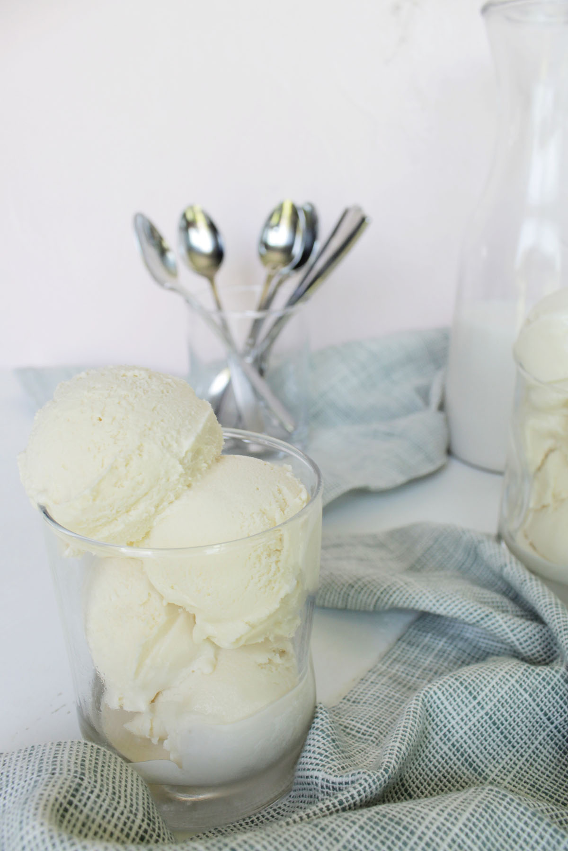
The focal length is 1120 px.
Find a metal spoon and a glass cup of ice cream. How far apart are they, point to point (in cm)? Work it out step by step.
Metal spoon: at (169, 281), depth ≈ 56.0 cm
Glass cup of ice cream: at (180, 589), depth ≈ 32.4 cm
Difference in the image plane ≈ 12.3 cm
Depth difference = 56.0 - 32.4 = 23.6 cm
Straight-line distance = sqrt(difference in the image plane^2 + depth difference^2) = sqrt(12.3^2 + 23.6^2) = 26.6 cm
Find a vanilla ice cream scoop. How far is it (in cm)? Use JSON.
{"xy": [118, 450], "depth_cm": 33.1}
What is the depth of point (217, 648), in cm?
33.5
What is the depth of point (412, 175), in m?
0.64
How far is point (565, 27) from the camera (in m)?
0.48
